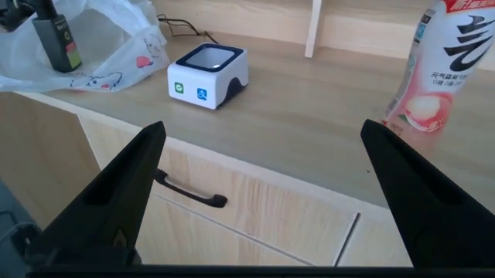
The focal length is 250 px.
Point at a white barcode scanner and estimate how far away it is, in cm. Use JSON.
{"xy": [206, 75], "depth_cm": 37.1}
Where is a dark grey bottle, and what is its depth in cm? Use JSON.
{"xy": [56, 35], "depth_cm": 46.0}
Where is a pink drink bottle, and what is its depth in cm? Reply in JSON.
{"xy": [437, 69], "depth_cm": 25.1}
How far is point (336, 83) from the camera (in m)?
0.486
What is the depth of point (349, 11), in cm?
56.9
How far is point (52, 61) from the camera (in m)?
0.483
